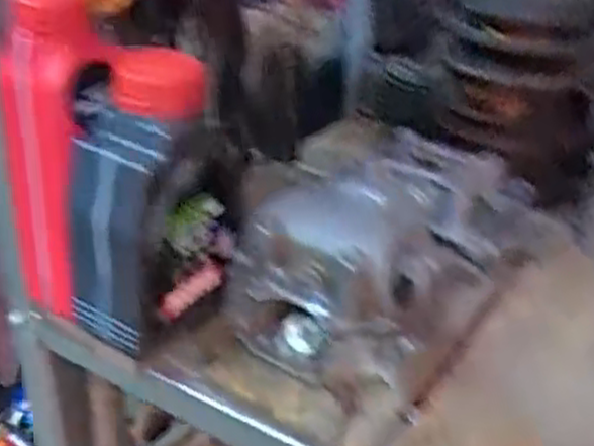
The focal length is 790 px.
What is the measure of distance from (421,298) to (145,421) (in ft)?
1.694

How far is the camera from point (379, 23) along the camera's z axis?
857mm

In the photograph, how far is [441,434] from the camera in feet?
1.582

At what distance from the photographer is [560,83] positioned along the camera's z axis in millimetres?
665

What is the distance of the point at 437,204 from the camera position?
1.921 feet

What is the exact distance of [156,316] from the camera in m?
0.521

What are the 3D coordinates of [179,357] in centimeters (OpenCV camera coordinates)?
(-8.1, 9.2, 53.9)

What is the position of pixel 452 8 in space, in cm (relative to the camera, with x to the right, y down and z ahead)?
(15.4, -21.3, 77.9)

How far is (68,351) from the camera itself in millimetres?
583

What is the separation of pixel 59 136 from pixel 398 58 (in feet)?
1.504

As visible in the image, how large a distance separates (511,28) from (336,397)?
12.98 inches

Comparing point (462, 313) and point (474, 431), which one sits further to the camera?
point (462, 313)

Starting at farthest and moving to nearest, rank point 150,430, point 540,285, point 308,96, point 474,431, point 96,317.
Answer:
point 308,96 → point 150,430 → point 540,285 → point 96,317 → point 474,431

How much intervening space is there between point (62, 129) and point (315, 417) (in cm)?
24.6

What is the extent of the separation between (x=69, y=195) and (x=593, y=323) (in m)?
0.386

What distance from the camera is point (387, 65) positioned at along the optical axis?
875mm

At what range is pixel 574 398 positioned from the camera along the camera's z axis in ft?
1.618

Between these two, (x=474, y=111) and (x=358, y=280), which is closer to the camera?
(x=358, y=280)

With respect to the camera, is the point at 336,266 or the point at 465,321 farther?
the point at 465,321

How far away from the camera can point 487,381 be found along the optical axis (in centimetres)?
50.6

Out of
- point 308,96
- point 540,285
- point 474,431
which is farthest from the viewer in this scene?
point 308,96

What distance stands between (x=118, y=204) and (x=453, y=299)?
9.66 inches

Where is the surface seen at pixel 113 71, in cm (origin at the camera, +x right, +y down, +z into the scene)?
(-11.0, -9.0, 46.5)
